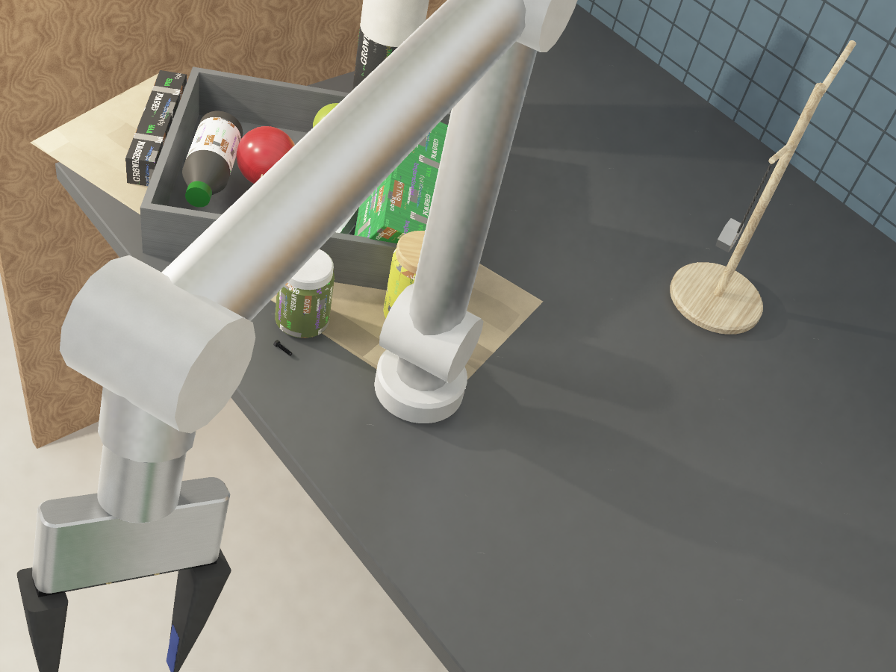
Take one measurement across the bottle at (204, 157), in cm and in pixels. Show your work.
Actual size ≈ 5.6 cm
Edges: (188, 152), (232, 166)
Apparent size = √((232 - 188)² + (166 - 152)²) = 46 px
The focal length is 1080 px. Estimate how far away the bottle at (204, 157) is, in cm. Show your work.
Depth = focal length · actual size / apparent size = 1080 · 5.6 / 46 = 131.5 cm
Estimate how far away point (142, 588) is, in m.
2.066
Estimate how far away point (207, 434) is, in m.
2.328
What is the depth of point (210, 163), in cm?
133.4
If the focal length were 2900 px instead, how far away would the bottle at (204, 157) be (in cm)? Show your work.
Depth = focal length · actual size / apparent size = 2900 · 5.6 / 46 = 353.0 cm
